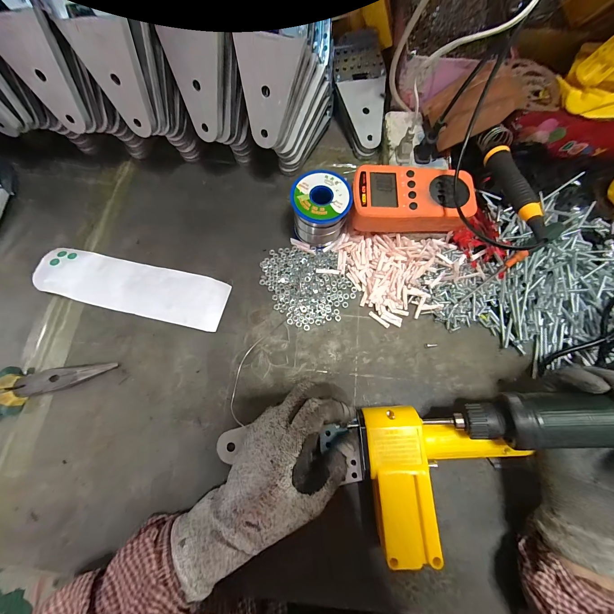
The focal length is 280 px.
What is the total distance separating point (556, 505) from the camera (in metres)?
0.21

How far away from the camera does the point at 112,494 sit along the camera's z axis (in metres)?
0.26

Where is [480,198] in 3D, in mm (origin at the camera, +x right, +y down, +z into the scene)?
(220, -138, 351)

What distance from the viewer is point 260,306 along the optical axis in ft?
1.05

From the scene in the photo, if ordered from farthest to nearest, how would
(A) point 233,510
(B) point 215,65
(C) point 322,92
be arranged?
(C) point 322,92 → (B) point 215,65 → (A) point 233,510

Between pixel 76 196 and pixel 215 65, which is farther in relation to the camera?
pixel 76 196

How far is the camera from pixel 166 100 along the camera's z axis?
0.980 ft

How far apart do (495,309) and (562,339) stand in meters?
0.07

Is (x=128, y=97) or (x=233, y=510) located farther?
(x=128, y=97)

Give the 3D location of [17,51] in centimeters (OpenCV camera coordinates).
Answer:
(-26.2, -23.1, 25.1)

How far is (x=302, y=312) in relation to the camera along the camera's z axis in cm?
31.7

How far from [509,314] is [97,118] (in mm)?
513

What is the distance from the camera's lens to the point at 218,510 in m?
0.22

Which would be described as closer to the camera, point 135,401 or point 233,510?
point 233,510

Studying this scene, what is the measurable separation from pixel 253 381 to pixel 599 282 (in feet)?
1.28

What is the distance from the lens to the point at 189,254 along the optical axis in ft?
1.10

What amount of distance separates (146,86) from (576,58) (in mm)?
521

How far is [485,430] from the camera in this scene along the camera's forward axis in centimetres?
21.6

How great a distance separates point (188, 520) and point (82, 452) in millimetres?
139

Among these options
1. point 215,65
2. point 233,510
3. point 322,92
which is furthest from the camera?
point 322,92

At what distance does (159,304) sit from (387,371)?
266 millimetres

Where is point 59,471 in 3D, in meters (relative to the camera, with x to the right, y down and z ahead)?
(-0.238, 0.158, 0.266)

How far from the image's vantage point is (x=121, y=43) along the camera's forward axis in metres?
0.24
